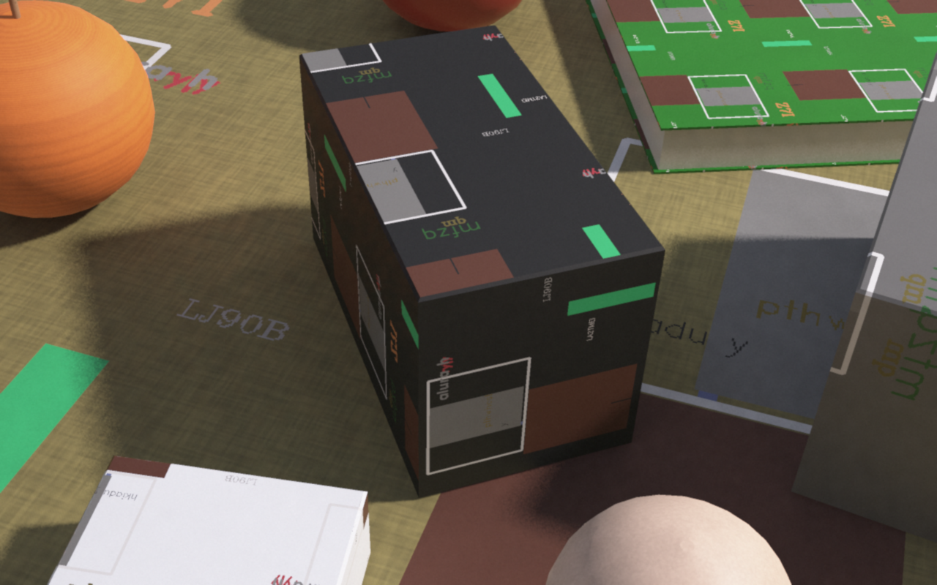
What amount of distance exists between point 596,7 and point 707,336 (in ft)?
0.70

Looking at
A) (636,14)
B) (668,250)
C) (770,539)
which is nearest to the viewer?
(770,539)

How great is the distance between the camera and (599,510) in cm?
31.8

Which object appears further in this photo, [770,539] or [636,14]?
[636,14]

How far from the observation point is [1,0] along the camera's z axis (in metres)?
0.53

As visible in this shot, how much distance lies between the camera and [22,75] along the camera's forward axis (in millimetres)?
363

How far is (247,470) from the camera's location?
1.069 ft

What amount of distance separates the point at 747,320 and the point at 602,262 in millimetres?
111

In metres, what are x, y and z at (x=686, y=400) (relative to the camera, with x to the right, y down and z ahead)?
(0.065, 0.032, 0.351)

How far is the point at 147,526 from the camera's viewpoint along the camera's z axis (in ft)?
0.91

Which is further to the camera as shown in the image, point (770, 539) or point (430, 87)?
point (430, 87)

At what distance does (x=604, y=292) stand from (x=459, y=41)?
11.3 cm

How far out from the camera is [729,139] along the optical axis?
43.4cm

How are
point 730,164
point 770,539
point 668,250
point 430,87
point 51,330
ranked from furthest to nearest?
point 730,164 > point 668,250 > point 51,330 > point 430,87 > point 770,539

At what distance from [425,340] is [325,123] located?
0.291 feet

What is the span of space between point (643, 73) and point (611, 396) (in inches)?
7.06

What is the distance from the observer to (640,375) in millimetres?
318

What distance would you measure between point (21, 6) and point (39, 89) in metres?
0.04

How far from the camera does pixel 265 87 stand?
1.571 ft

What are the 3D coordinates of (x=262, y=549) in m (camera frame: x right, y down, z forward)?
(-0.048, 0.060, 0.274)

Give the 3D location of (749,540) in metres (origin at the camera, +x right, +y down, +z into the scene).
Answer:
(0.060, 0.053, 0.248)

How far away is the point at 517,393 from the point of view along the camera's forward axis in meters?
0.30
